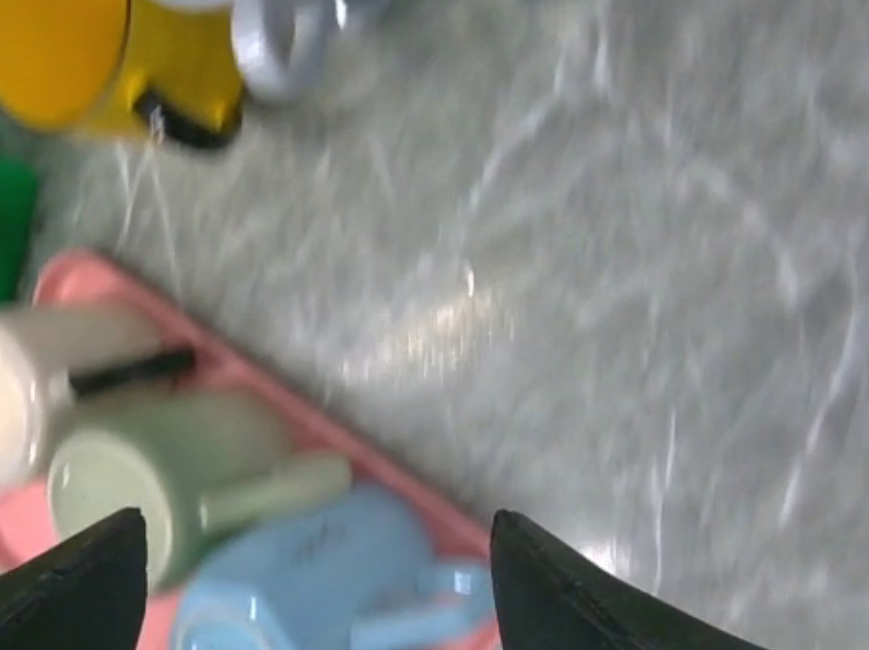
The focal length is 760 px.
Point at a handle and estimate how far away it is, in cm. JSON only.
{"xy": [311, 478], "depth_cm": 32.3}
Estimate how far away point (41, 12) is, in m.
0.322
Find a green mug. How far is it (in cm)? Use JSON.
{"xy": [204, 459], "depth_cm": 32.0}
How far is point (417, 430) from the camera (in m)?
0.346
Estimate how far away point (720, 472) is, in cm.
29.1
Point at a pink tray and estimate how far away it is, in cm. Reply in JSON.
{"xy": [12, 520], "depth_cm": 48.3}
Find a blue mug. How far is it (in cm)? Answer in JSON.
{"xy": [336, 591], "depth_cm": 28.3}
